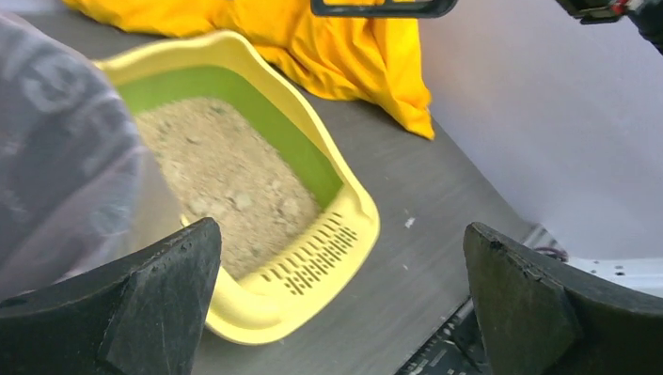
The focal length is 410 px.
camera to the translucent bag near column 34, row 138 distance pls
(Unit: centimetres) That's 26.8 centimetres.
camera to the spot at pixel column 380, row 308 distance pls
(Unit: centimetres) That's 56.9 centimetres.
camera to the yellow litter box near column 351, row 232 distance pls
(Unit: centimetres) That's 50.4 centimetres.
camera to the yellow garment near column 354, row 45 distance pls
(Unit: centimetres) That's 74.9 centimetres.
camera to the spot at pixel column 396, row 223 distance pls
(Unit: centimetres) That's 67.4 centimetres.
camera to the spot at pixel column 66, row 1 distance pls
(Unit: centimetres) That's 60.8 centimetres.
